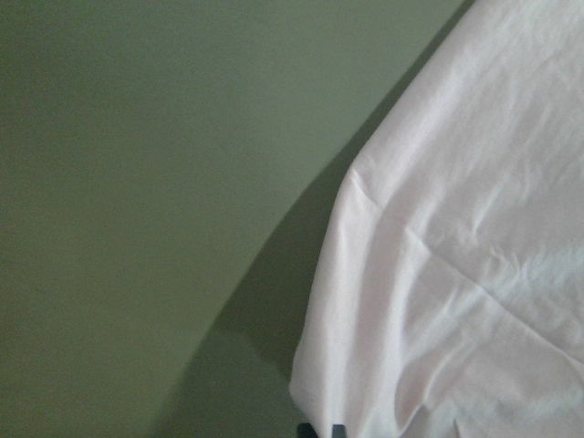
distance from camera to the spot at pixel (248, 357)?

20.0 centimeters

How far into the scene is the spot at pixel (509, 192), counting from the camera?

21.5 centimeters

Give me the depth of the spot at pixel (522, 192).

21.5 centimeters

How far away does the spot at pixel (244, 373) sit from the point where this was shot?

19.9 centimeters

